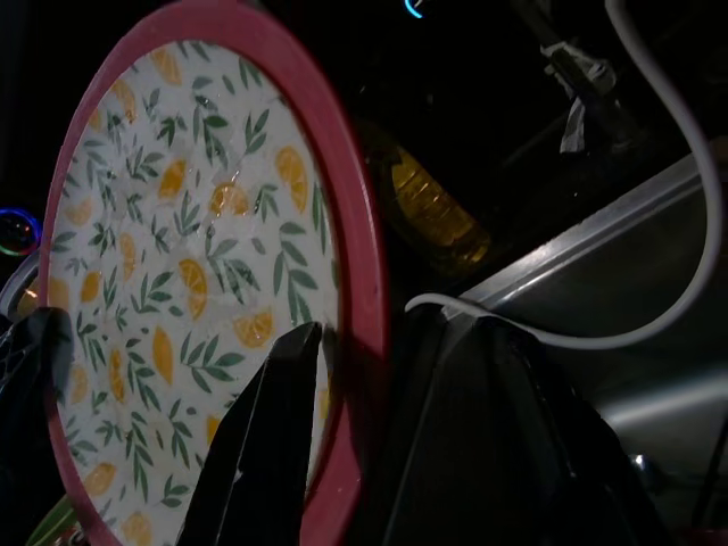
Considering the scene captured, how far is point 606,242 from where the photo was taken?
409 millimetres

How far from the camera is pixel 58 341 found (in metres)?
0.212

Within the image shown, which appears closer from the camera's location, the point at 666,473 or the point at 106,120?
the point at 106,120

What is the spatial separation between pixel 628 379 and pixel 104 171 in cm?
47.7

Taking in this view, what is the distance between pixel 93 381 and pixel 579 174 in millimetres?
444

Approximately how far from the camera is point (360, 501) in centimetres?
10.6

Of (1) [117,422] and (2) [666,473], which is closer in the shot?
(1) [117,422]

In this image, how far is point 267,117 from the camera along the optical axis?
0.417ft

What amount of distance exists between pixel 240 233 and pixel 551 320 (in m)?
0.395

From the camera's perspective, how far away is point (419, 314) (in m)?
0.529

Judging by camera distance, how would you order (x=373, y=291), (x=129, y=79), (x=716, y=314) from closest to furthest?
(x=373, y=291)
(x=129, y=79)
(x=716, y=314)

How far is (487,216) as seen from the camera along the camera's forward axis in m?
0.520

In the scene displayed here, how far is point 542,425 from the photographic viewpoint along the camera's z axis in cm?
7.5

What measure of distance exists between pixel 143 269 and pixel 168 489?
0.077m

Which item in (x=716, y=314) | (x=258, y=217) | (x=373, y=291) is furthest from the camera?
(x=716, y=314)

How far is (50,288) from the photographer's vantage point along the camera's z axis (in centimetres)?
21.5

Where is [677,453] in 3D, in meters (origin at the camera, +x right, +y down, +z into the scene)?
(0.287, 0.174, 0.415)

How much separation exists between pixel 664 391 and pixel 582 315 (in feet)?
0.344

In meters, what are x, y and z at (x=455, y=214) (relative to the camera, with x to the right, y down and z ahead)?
(0.102, -0.054, 0.506)

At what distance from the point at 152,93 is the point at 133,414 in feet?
0.388

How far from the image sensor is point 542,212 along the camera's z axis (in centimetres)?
47.1

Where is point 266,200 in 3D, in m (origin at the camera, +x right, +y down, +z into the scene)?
(-0.027, -0.018, 0.130)

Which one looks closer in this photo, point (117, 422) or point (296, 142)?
point (296, 142)
